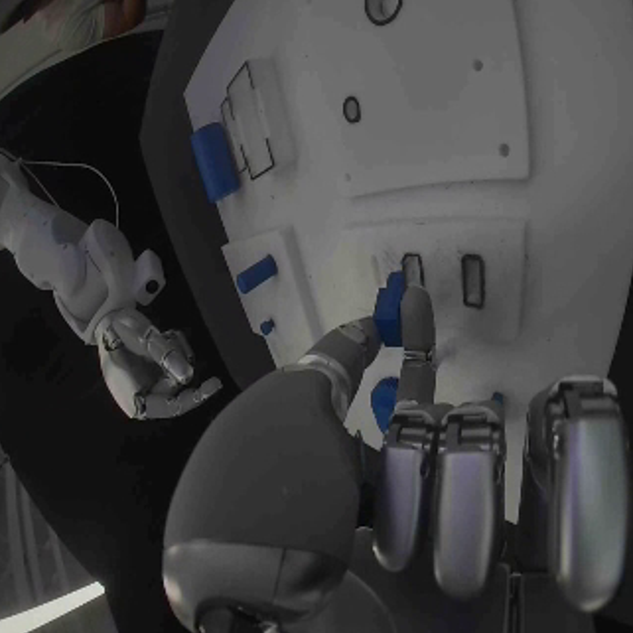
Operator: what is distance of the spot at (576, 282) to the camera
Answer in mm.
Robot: Depth: 84 mm.
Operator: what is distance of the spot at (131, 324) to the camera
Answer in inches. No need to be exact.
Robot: About 11 in from the camera.
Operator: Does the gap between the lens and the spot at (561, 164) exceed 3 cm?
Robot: Yes.
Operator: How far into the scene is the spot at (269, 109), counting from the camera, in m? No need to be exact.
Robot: Around 0.18 m.
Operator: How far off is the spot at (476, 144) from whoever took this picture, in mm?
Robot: That's 95 mm.
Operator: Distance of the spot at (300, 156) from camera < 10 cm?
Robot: No.
